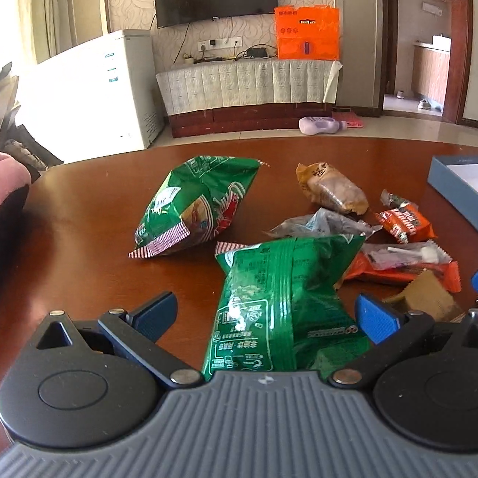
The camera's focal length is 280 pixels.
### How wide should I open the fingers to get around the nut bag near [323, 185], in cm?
4.2 cm

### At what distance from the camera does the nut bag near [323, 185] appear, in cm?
27.8 cm

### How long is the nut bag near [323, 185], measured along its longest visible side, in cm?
8.5 cm

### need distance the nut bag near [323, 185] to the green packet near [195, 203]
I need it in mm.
138 mm

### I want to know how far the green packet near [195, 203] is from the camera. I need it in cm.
20.2 cm

